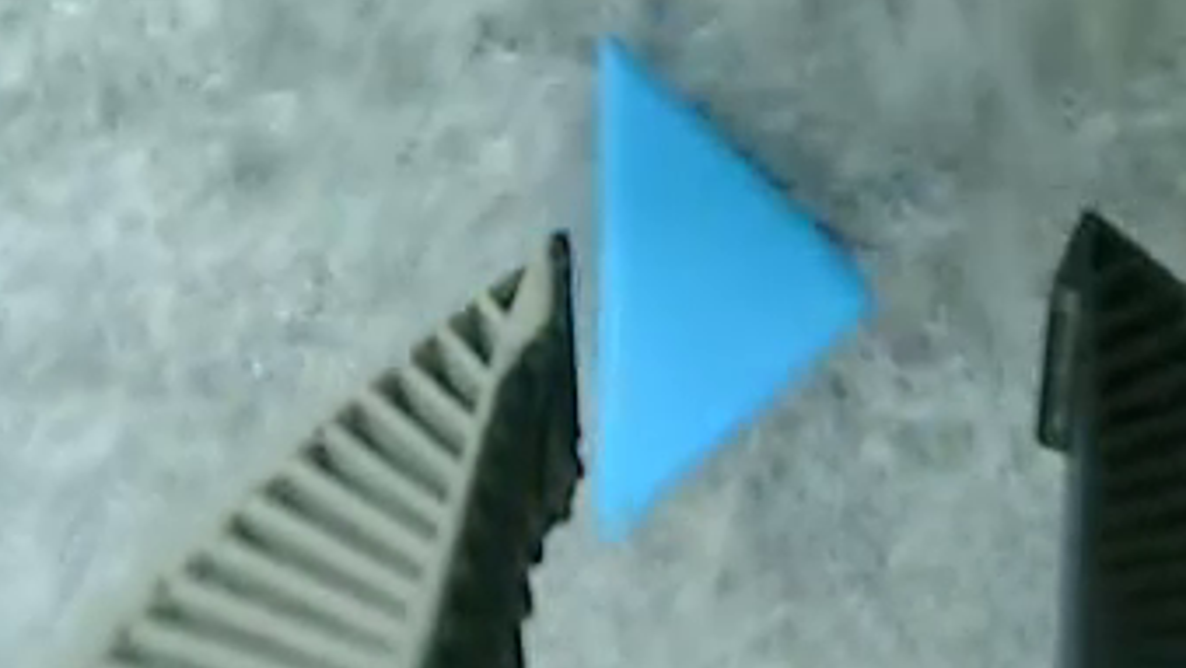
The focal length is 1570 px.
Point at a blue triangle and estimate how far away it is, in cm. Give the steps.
Pixel: (725, 288)
Edges: (599, 288), (865, 292)
Size in the image = sqrt((865 - 599)^2 + (292 - 288)^2) = 266 px
Real size ≈ 2.3 cm
Distance from the camera = focal length * real size / size in the image = 1570 * 2.3 / 266 = 13.6 cm
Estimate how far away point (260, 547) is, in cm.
9.3
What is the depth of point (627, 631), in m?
0.156
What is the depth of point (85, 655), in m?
0.085
